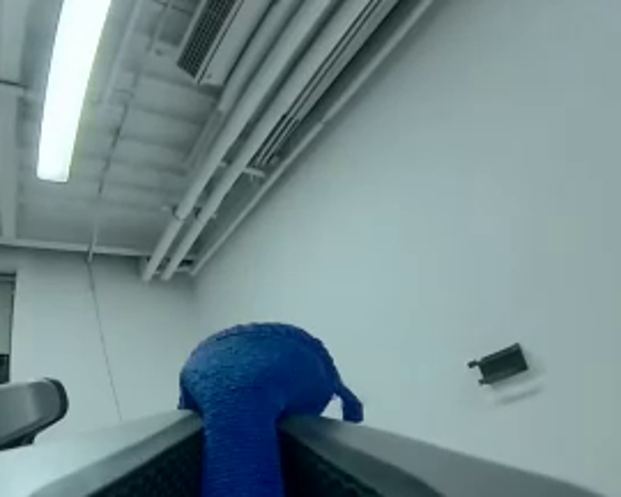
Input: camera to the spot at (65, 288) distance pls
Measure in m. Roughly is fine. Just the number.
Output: 2.4
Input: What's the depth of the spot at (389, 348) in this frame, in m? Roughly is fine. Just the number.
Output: 1.6
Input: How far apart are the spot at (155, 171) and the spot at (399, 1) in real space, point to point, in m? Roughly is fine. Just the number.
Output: 1.9
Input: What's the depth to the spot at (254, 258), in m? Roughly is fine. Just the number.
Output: 2.4
